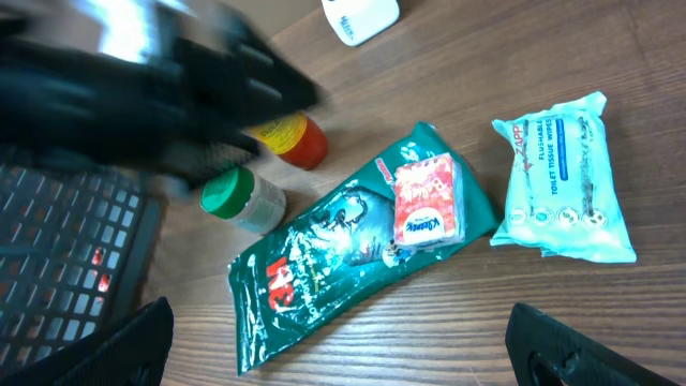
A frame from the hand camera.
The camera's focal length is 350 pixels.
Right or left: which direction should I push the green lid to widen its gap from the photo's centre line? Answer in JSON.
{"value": "left"}
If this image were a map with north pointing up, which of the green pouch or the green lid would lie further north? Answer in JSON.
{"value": "the green lid"}
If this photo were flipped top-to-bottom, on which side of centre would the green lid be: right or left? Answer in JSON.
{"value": "left"}
